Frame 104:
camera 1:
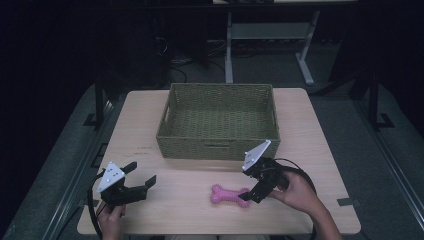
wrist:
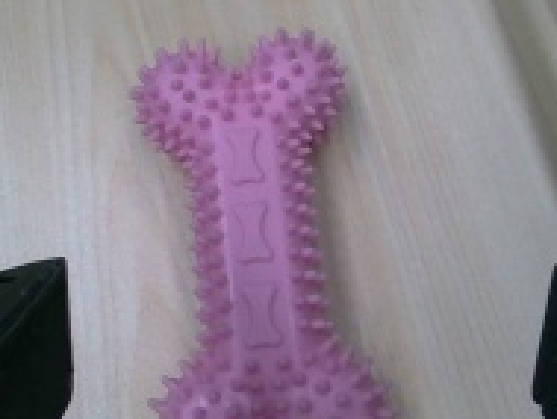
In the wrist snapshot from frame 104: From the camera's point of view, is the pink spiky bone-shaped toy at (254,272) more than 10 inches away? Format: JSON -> {"estimate": false}
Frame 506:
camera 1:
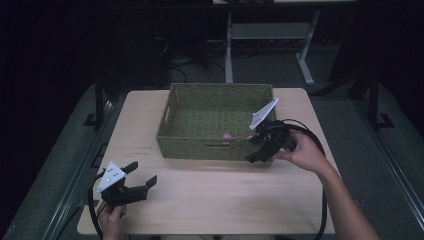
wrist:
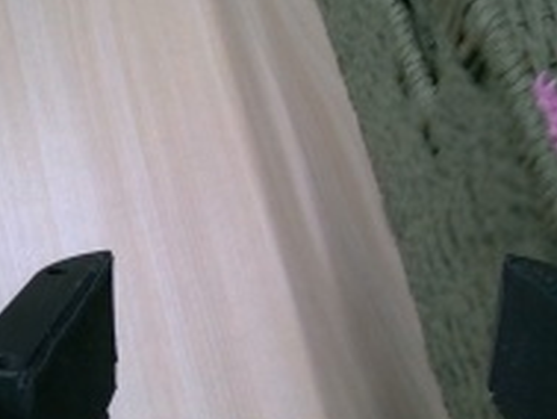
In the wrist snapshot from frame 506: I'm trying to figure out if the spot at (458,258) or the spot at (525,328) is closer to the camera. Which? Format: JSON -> {"estimate": "spot at (525,328)"}
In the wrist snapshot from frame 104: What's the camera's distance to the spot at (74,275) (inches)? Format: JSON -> {"estimate_in": 7.3}
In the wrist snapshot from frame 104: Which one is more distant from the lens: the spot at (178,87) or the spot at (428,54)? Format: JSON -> {"estimate": "spot at (428,54)"}
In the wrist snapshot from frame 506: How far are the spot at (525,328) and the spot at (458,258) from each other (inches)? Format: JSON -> {"estimate_in": 3.7}
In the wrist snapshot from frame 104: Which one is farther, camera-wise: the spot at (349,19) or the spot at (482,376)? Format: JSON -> {"estimate": "spot at (349,19)"}
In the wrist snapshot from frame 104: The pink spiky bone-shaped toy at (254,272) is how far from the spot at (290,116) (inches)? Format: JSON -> {"estimate_in": 1.7}
